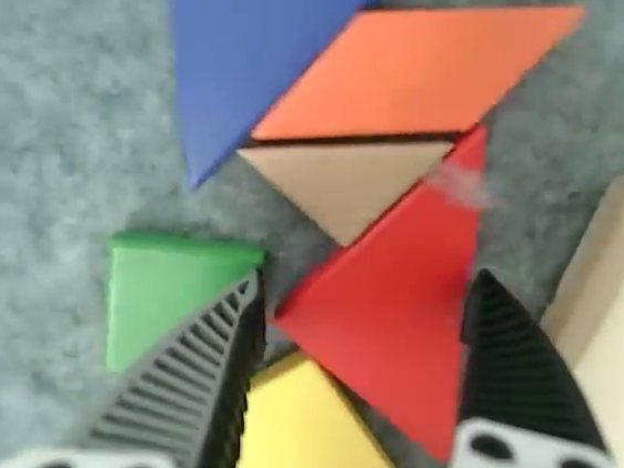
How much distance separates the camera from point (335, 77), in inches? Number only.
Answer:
4.2
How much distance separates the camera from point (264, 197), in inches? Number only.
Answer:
4.8
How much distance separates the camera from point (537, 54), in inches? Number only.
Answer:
4.3
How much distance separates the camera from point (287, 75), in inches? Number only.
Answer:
4.1
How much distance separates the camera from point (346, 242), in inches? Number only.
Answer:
4.7
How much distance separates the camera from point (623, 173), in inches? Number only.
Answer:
5.1
